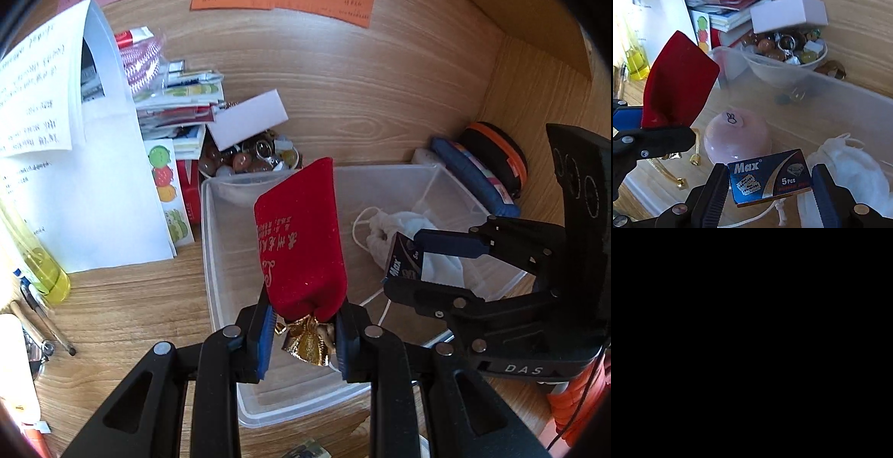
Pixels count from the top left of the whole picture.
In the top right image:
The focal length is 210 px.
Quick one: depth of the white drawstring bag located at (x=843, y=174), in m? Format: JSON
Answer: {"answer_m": 0.121}
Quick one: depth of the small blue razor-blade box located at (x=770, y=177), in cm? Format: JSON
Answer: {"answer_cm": 11.5}
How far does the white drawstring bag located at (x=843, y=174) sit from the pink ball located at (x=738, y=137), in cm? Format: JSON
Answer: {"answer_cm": 8.6}
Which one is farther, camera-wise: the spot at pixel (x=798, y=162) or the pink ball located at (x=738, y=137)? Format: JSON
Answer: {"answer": "pink ball located at (x=738, y=137)"}
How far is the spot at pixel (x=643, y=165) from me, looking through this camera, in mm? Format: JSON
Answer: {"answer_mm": 203}
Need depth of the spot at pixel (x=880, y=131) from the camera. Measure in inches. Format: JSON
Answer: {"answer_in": 6.2}
